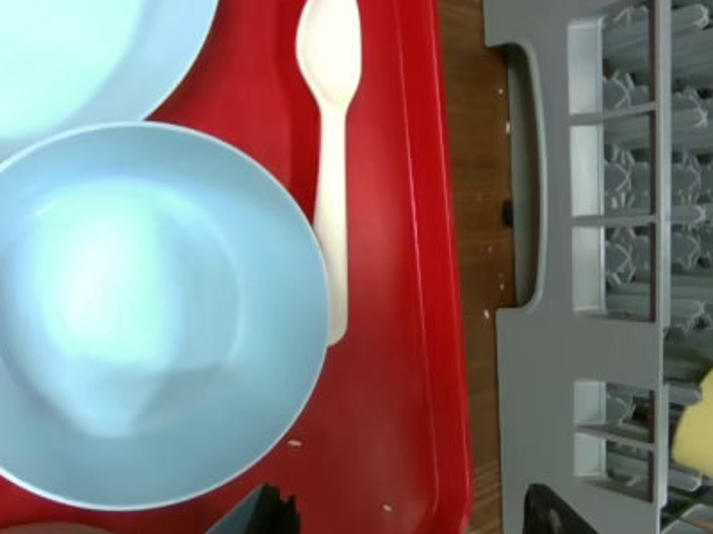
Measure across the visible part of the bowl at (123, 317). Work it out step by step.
Real size: about 12.3 cm
Edge pixels: (123, 121), (123, 509)
Size in the image = 509 - 121 = 388 px
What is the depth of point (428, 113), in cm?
28.8
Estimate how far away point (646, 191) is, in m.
0.301
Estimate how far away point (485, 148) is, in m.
0.334
